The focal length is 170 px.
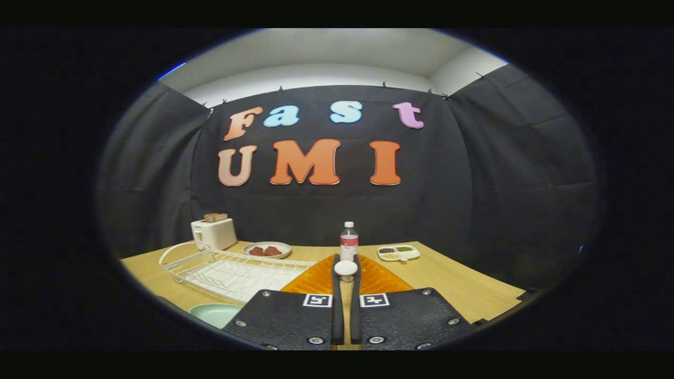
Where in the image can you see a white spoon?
[346,268]

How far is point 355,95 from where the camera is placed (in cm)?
78.7

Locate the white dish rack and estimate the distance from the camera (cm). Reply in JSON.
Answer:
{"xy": [231, 271], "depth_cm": 40.5}

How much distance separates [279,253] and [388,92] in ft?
3.516

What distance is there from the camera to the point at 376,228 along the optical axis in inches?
29.84

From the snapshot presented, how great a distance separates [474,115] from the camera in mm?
639

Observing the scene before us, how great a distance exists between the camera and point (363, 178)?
766 mm

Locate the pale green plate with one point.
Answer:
[213, 313]

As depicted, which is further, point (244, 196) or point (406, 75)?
point (406, 75)

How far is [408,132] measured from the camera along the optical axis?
771 mm

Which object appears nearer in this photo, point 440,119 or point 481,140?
point 481,140

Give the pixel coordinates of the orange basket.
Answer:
(316, 279)

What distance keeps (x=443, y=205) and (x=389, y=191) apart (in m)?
0.294

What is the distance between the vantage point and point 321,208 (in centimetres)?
76.9

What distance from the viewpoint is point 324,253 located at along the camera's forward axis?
650 mm

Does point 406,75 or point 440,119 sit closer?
point 440,119

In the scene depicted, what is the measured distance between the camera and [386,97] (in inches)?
30.82

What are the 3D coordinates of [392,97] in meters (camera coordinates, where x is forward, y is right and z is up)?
(0.782, 0.282, 0.632)

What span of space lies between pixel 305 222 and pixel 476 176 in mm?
928

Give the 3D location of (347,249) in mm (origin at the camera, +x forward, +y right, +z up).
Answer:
(540, 19, -198)

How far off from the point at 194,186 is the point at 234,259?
73.8 centimetres
